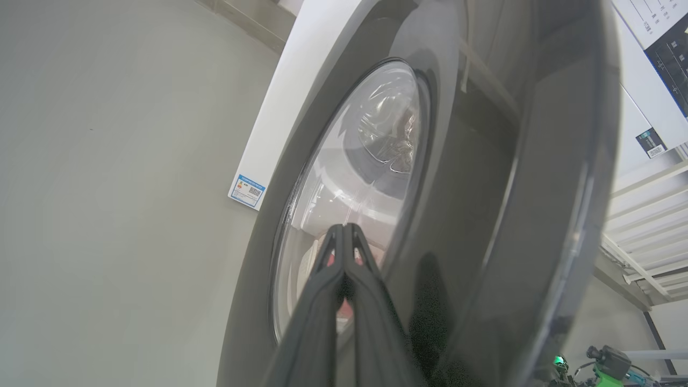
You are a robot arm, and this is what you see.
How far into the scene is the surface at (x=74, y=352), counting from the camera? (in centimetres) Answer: About 44.0 cm
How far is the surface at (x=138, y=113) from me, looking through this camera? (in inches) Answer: About 30.1 in
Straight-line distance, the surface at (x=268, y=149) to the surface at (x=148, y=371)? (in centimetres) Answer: About 48.9 cm
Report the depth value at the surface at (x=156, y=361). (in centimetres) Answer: About 49.7 cm
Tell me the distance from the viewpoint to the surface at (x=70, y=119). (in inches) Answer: About 25.4 in
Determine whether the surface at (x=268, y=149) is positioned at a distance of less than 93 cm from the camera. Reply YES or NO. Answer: YES
